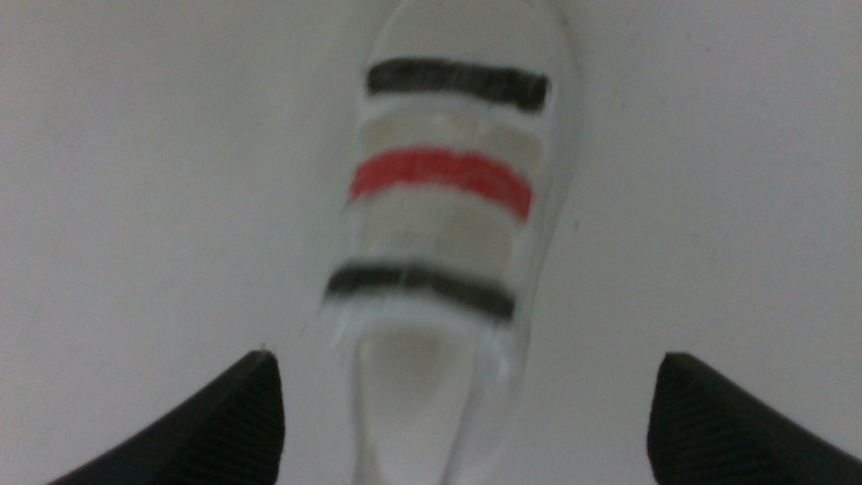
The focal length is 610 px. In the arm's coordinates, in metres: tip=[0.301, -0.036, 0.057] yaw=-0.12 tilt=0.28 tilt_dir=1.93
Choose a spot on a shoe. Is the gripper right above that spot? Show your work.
Shoe: at (438, 229)
Spot straight below the gripper: (476, 340)
Gap right in the picture: about -0.005 m
Gap up in the picture: about 0.035 m
Picture right, in the arm's axes = (cos(yaw), sin(yaw)) = (cos(-0.12), sin(-0.12)) = (0.993, -0.120)
Picture up, in the arm's axes = (-sin(yaw), cos(yaw)) = (0.120, 0.993)
Move = gap right * picture right + gap up * picture up = -0.005 * (0.993, -0.120) + 0.035 * (0.120, 0.993) = (-0.001, 0.035) m
Target = tip + move = (0.301, -0.036) + (-0.001, 0.035) = (0.300, -0.001) m
Length of the move = sqrt((-0.001)^2 + 0.035^2) = 0.035 m
Lined up (within 0.02 m)? 0.035 >= 0.02, so no
